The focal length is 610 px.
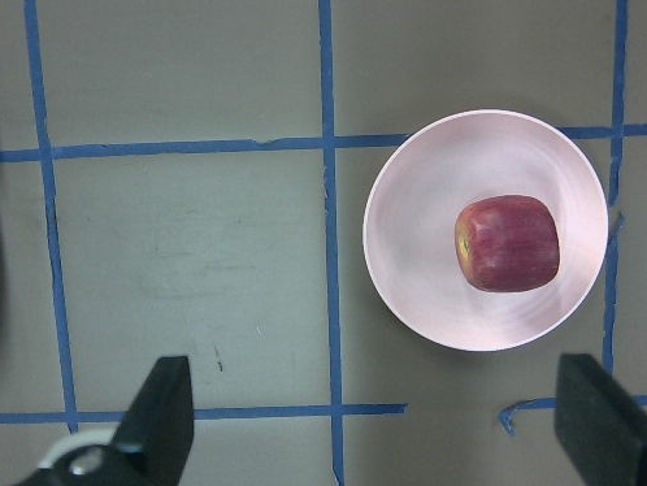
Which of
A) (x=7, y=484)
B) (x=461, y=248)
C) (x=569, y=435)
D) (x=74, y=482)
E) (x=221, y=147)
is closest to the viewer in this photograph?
(x=74, y=482)

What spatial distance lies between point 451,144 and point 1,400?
1.483 feet

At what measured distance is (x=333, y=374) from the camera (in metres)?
0.538

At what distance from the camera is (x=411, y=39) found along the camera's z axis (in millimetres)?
485

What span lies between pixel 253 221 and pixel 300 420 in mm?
183

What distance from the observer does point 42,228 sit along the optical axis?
1.701 feet

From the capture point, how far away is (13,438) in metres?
0.555

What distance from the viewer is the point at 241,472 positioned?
55.6cm

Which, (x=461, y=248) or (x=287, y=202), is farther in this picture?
(x=287, y=202)

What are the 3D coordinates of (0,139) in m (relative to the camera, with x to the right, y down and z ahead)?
(-0.269, -0.086, 0.505)

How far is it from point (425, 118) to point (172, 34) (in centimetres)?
21.7

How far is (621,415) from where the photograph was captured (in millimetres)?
116

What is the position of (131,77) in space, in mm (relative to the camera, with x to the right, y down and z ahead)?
(-157, -136, 494)

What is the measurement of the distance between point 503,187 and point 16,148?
406 mm

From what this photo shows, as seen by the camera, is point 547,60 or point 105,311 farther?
point 105,311

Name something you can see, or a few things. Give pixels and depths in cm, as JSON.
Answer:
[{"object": "apple", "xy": [509, 243], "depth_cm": 43.3}]

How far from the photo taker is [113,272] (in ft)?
1.721

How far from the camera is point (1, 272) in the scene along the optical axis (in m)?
0.526
